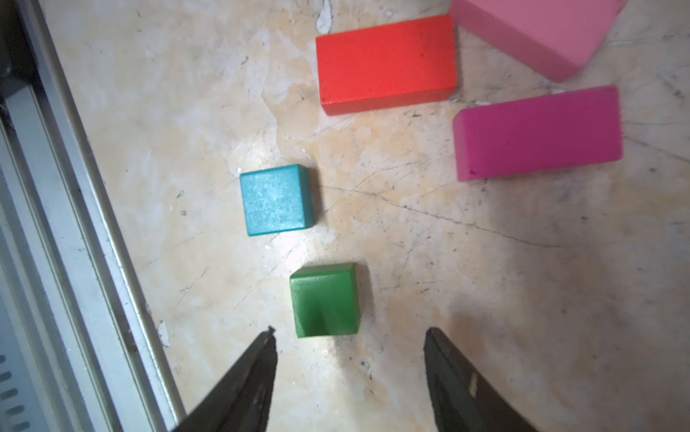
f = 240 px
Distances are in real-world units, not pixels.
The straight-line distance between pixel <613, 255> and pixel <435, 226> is 0.081 metres.
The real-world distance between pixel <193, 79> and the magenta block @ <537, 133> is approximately 0.176 metres.
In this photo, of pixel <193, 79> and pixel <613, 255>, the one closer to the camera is pixel <613, 255>.
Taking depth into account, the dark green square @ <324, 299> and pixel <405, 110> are 0.096 metres apart.
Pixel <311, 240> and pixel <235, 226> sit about 0.045 metres from each other.
